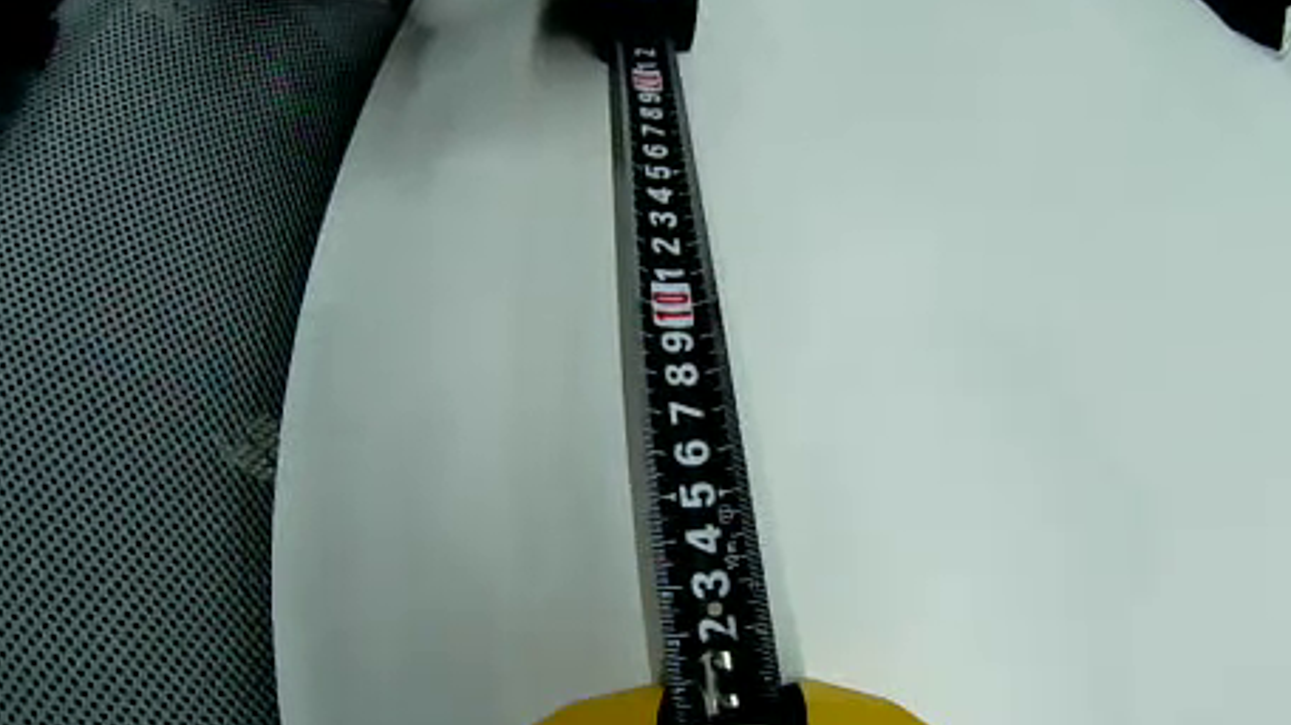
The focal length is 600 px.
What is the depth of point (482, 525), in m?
0.143
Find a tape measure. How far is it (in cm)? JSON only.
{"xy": [720, 672], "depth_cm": 10.6}
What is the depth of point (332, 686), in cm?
12.3
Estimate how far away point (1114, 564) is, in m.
0.135
